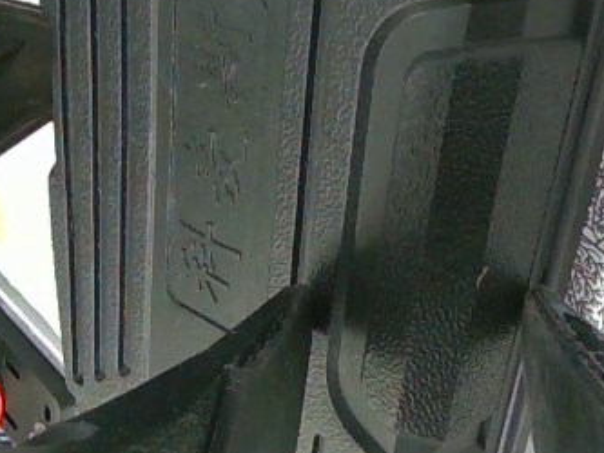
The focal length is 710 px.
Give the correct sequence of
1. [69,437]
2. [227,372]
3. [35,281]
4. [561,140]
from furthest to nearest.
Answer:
[35,281] → [561,140] → [227,372] → [69,437]

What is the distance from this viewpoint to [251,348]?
0.11m

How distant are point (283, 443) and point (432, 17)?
0.239ft

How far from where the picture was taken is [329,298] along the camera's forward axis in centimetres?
14.5

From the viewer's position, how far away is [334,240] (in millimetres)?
140

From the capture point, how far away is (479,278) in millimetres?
125

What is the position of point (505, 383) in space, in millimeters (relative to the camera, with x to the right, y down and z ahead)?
(41, 32, 141)

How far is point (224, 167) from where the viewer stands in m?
0.16

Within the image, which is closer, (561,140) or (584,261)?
(561,140)

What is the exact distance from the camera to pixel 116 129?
0.613ft

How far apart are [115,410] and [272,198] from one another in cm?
7.2

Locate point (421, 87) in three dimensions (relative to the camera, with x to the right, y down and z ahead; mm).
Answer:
(20, -23, 116)

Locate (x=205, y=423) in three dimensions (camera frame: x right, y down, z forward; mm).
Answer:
(-11, 22, 83)

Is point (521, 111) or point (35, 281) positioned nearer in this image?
point (521, 111)

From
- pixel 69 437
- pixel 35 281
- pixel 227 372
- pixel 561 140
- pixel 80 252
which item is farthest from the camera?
pixel 35 281

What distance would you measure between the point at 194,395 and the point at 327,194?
58 millimetres

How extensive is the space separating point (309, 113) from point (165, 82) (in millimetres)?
46

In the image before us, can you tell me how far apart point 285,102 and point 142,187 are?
0.06 meters

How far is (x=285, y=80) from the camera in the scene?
5.55 inches

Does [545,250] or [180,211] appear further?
[180,211]

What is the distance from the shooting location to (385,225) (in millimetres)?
129

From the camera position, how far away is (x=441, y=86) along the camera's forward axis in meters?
0.11

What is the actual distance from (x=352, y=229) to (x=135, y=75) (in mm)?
74
